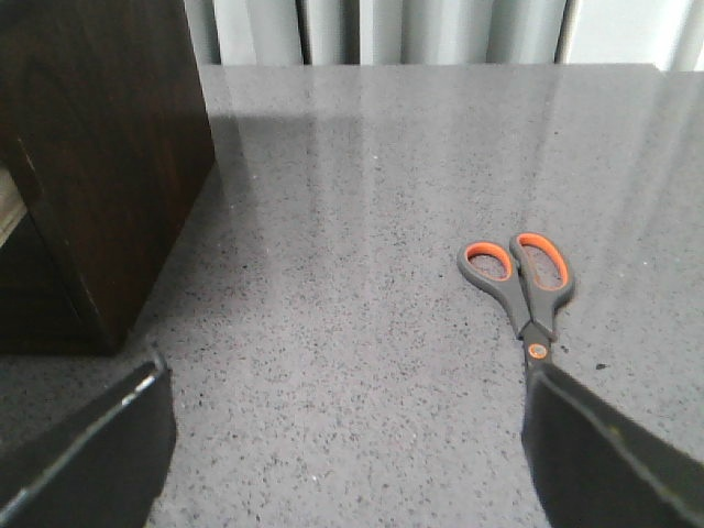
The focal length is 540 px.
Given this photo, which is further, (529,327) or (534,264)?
(534,264)

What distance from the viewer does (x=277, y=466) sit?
28.4cm

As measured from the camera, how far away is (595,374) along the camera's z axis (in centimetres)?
32.3

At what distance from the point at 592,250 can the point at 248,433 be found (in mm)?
282

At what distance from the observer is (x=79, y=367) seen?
1.106ft

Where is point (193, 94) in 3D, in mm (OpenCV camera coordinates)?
(-140, -136, 465)

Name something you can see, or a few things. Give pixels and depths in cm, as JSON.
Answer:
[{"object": "counter", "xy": [362, 165], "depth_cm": 51.6}, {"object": "scissors", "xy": [521, 286], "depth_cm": 37.7}, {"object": "dark cabinet", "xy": [98, 153], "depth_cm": 31.1}]

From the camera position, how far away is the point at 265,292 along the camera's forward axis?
1.265ft

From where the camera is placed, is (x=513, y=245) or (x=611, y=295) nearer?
(x=611, y=295)

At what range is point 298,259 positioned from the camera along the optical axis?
41.2 centimetres

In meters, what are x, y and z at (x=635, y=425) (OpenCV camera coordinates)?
(0.044, 0.027, 0.085)

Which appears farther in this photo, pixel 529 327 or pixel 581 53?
pixel 581 53

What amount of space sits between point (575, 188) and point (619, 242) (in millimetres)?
77

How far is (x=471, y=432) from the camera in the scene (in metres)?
0.30

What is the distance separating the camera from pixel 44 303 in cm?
31.4

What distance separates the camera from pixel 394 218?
45.0cm

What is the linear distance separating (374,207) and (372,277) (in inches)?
3.52

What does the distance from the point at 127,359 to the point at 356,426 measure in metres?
0.15
